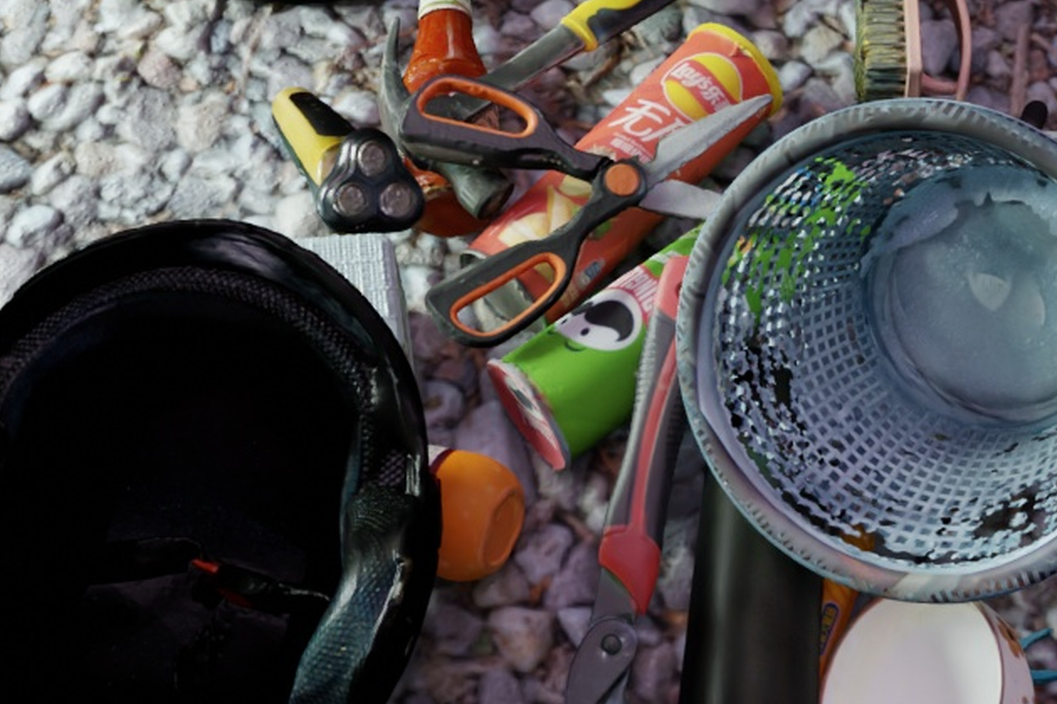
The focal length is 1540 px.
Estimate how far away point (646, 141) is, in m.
0.87
